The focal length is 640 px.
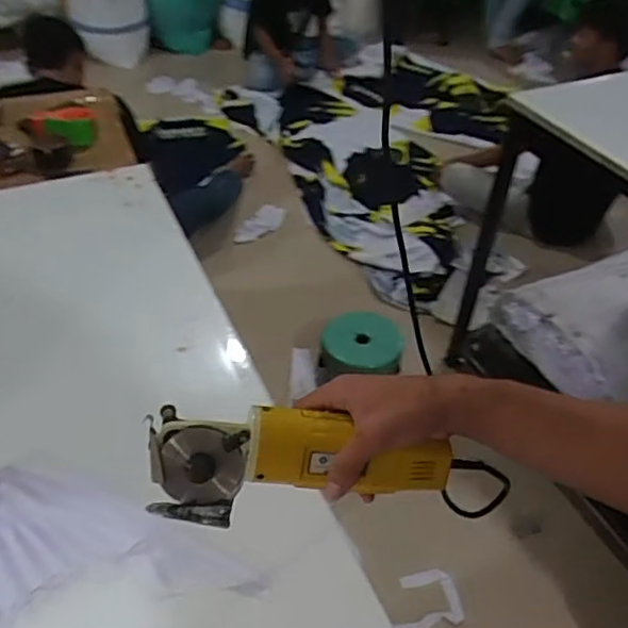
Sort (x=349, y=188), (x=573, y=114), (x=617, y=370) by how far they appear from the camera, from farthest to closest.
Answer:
(x=349, y=188), (x=617, y=370), (x=573, y=114)

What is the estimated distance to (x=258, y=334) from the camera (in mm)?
1952

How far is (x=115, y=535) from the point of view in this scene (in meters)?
0.64

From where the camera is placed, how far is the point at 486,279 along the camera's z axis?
214.5 centimetres

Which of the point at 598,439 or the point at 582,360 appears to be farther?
the point at 582,360

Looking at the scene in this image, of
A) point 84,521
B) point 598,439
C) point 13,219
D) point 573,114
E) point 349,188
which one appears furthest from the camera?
point 349,188

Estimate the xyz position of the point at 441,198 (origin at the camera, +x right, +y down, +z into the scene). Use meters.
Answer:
(0.482, -0.437, 2.424)

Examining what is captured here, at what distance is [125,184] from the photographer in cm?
114.0

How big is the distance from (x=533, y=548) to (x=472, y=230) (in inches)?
42.02

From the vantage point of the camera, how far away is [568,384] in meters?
1.63

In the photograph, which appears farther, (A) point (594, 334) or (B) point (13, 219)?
(A) point (594, 334)

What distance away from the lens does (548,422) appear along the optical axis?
1.621 ft

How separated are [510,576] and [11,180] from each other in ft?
4.50

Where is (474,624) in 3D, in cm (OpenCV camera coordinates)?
(34.6, 66.9, 138.0)

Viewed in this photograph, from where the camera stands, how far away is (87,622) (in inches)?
23.01

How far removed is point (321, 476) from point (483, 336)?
1396 millimetres

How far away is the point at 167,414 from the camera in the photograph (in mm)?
523

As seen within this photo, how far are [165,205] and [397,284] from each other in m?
1.10

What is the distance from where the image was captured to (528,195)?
7.111ft

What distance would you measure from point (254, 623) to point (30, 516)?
25.0 cm

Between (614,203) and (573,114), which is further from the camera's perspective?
(614,203)

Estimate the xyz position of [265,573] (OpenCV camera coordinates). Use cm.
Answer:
(-4.7, 25.1, 62.0)

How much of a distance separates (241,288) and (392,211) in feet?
2.21
